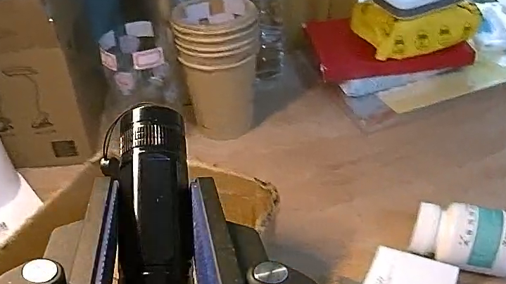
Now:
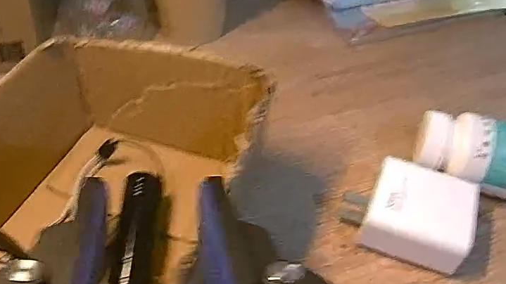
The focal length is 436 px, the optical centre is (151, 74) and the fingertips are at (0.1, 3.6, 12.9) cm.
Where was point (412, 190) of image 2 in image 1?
[398, 275]
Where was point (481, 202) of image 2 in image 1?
[466, 281]
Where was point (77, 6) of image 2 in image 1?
[122, 108]
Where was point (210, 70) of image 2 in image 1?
[229, 180]
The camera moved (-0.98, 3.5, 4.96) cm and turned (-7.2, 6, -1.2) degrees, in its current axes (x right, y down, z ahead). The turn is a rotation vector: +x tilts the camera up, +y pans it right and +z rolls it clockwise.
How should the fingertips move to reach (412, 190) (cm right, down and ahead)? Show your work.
In image 1: (398, 275)
Lens distortion: too large to triangulate
Depth ~ 17.9 cm
Right of the camera ~ 12.7 cm
Down from the camera ~ 5.6 cm
From the fingertips = (right, down, depth) - fingertips = (12.7, 5.6, 17.9) - (0.1, 3.6, 12.9) = (12.6, 2.0, 5.0) cm
Would the fingertips close on that exact spot? no
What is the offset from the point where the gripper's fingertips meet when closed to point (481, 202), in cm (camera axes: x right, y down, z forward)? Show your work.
In image 1: (466, 281)
Lens distortion: too large to triangulate
Depth ~ 19.0 cm
Right of the camera ~ 19.2 cm
Down from the camera ~ 7.4 cm
From the fingertips = (right, down, depth) - fingertips = (19.2, 7.4, 19.0) - (0.1, 3.6, 12.9) = (19.1, 3.8, 6.1) cm
Would the fingertips close on that exact spot? no
